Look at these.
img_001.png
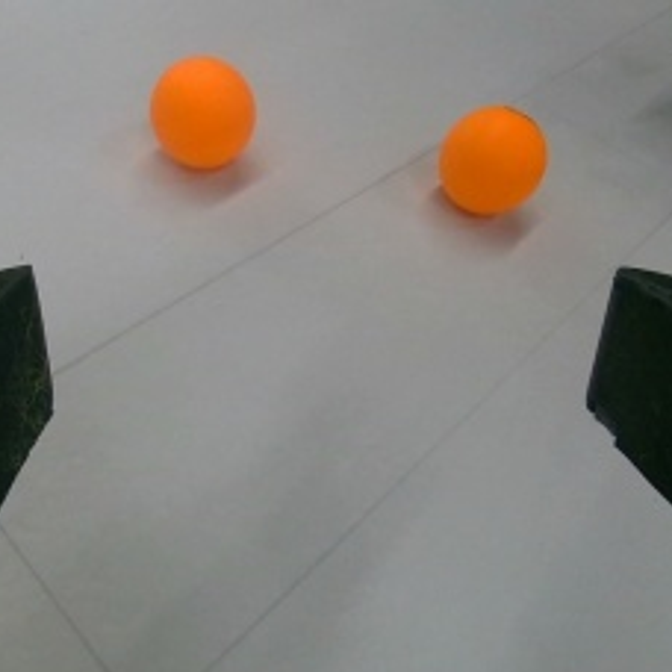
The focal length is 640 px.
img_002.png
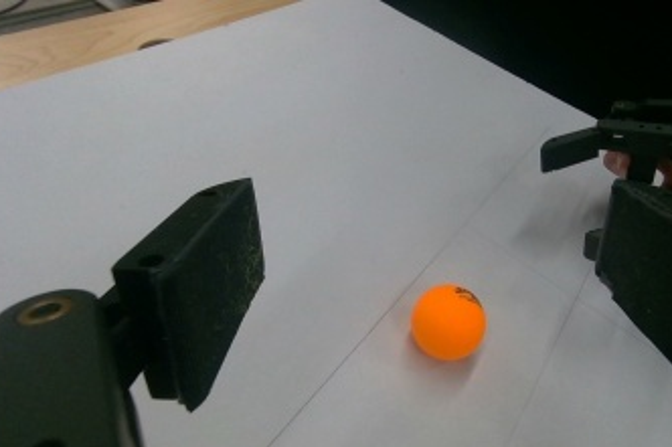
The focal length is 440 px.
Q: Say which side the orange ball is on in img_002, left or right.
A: right
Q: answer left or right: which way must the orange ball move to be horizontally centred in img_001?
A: right
